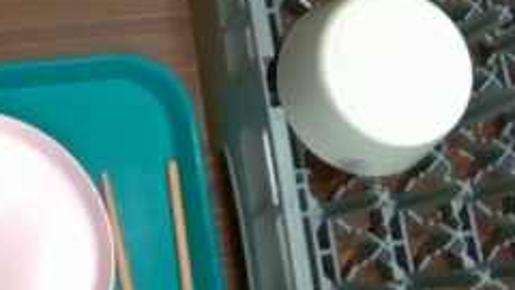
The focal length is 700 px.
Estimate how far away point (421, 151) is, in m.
0.412
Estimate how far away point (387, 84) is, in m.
0.401
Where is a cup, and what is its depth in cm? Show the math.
Pixel: (376, 65)
Endpoints: (303, 142), (442, 12)
Apparent size = √((442 - 303)² + (142 - 12)²) = 190 px
Physical size ≈ 11.4 cm
Distance from the camera = focal length · physical size / apparent size = 700 · 11.4 / 190 = 42.0 cm
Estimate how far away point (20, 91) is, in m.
0.460
